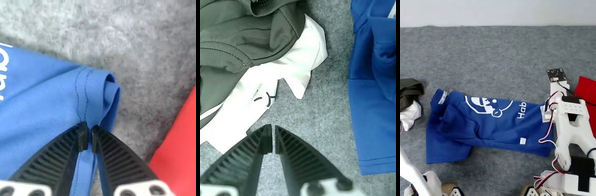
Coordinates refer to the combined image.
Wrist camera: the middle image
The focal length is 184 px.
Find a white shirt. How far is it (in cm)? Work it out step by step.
Location: (270, 85)
Edges: (210, 144), (324, 37)
Size in pixels = sqrt((324 - 210)^2 + (144 - 37)^2) = 156 px
Physical size ≈ 18.1 cm
Depth = focal length * physical size / size in pixels = 184 * 18.1 / 156 = 21.3 cm
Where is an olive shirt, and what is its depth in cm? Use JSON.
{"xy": [214, 45], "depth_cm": 17.1}
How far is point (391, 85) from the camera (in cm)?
16.6
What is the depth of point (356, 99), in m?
0.192
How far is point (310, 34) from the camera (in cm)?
17.9
